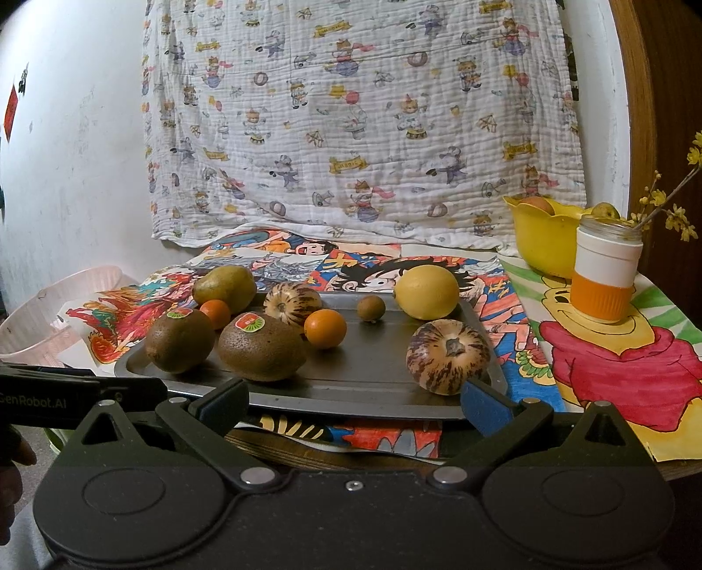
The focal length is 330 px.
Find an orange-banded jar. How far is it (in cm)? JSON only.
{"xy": [606, 272], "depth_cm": 26.7}
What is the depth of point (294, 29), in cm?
47.6
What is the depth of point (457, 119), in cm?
48.1
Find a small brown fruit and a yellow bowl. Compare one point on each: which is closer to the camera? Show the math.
Small brown fruit: pixel (371, 308), depth: about 31.8 cm
Yellow bowl: pixel (542, 241), depth: about 38.8 cm
Compare the depths: 31.8 < 38.8
Closer: small brown fruit
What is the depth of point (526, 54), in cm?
39.4
